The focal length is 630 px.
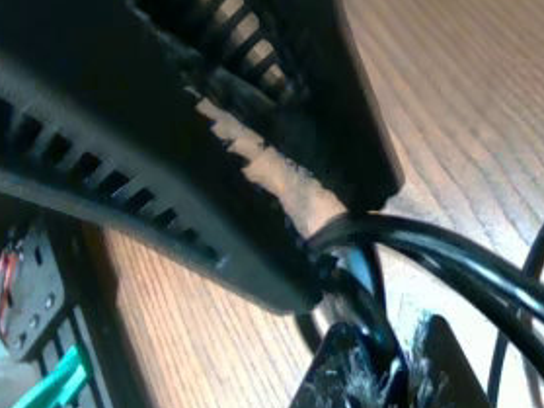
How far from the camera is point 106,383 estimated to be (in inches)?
14.89

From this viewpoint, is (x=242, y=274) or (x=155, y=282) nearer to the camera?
(x=242, y=274)

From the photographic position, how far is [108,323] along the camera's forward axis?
41.0 cm

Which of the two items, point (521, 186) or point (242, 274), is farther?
point (521, 186)

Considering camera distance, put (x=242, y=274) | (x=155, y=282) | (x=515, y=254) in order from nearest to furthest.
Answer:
(x=242, y=274)
(x=515, y=254)
(x=155, y=282)

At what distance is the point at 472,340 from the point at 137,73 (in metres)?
0.198

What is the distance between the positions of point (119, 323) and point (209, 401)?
9.6cm

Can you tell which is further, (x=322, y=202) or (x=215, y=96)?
(x=322, y=202)

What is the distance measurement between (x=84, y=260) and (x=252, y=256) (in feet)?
1.178

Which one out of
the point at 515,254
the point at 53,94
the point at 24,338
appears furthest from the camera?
the point at 24,338

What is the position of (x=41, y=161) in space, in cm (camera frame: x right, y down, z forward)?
(-3.1, -0.6, 9.2)

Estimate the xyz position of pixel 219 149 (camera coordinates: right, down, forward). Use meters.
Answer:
(-0.007, -0.008, 0.088)

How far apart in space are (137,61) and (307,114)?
3.3cm

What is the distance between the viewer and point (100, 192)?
0.311 ft

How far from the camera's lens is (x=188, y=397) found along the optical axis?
35.2 cm

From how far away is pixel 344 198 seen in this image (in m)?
0.112

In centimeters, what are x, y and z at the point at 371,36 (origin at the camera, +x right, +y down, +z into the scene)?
(4.8, -8.1, 29.7)

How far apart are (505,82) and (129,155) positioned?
0.201 metres

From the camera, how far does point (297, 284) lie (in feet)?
0.336

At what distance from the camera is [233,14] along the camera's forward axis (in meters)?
0.102

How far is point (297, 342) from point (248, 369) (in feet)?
0.112

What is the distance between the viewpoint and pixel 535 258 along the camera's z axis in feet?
0.738

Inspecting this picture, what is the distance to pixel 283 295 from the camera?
4.12 inches
